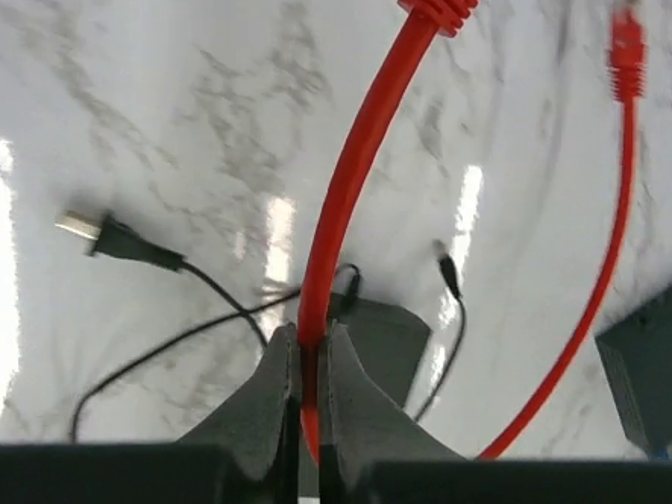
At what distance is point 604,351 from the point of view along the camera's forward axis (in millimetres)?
400

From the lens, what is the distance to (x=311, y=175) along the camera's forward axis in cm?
30.5

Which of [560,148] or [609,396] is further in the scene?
[609,396]

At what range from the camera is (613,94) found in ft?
1.173

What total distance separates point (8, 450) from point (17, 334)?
0.278 metres

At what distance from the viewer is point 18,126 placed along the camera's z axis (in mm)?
254

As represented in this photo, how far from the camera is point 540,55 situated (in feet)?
1.096

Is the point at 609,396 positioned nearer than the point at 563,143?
No

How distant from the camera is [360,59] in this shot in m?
0.299

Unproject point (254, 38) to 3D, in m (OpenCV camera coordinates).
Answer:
(-0.039, -0.100, 0.279)

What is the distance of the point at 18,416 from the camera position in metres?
0.285

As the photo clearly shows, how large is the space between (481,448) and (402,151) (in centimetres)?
20.8

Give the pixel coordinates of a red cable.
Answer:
(354, 185)

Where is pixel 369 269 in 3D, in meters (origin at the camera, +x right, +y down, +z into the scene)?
(0.018, 0.010, 0.330)

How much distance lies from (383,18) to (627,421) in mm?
325

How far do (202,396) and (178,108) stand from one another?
5.90 inches

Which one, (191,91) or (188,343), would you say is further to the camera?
(188,343)

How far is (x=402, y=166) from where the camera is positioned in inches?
12.67
